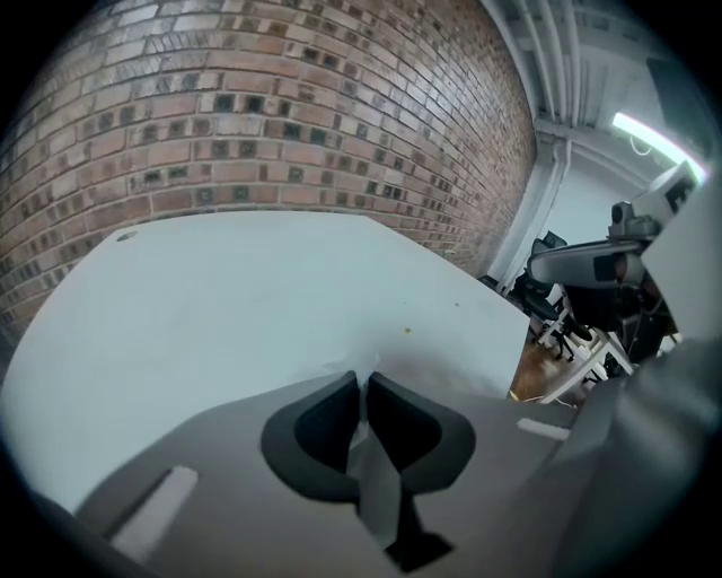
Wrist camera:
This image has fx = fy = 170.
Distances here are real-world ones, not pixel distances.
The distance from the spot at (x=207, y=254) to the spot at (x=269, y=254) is 0.10m.
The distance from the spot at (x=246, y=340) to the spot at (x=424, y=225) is 0.97m.
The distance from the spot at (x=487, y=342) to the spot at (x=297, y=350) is 0.21m.
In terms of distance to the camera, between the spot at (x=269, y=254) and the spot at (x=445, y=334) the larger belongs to the spot at (x=269, y=254).
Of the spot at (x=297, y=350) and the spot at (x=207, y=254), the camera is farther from the spot at (x=207, y=254).
